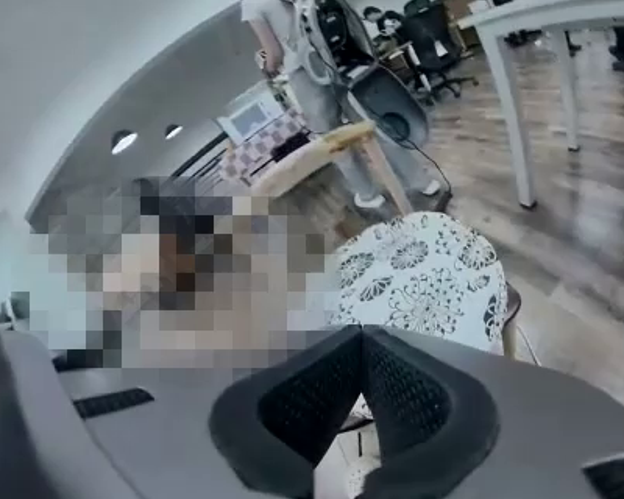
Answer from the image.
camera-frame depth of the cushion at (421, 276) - 36.8 centimetres
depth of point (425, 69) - 199.2 centimetres
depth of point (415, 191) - 129.2 centimetres
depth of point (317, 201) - 213.5 centimetres
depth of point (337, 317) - 42.8 centimetres
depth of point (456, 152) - 132.9 centimetres
